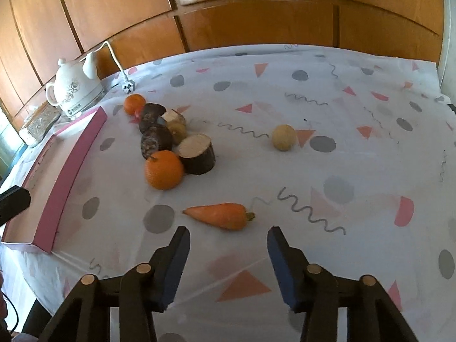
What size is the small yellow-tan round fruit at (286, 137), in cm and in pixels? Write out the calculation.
Actual span: about 2.7 cm
Endpoints: (271, 137), (297, 137)
Apparent span = 297 - 271 = 26 px
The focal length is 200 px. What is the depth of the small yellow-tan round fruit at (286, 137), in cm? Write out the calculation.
Depth = focal length * actual span / apparent span = 200 * 2.7 / 26 = 20.8 cm
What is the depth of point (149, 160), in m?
0.177
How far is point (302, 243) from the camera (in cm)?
13.5
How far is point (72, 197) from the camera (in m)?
0.209
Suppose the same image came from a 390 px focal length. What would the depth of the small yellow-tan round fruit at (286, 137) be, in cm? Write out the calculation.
Depth = focal length * actual span / apparent span = 390 * 2.7 / 26 = 40.5 cm
